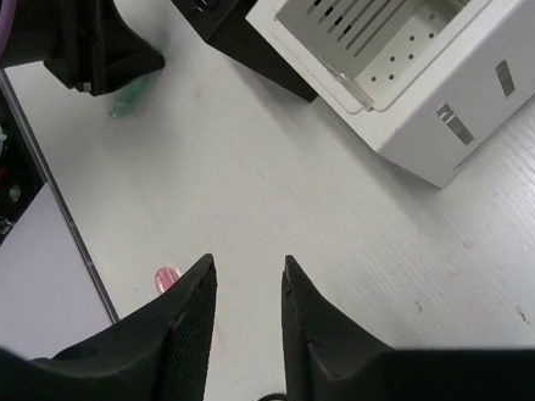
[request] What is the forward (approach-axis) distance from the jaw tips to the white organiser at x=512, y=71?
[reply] Around 0.115 meters
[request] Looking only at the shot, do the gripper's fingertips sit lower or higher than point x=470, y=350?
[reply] Higher
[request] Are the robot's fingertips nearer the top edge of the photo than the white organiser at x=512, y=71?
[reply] No
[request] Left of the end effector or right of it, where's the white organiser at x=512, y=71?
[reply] Right
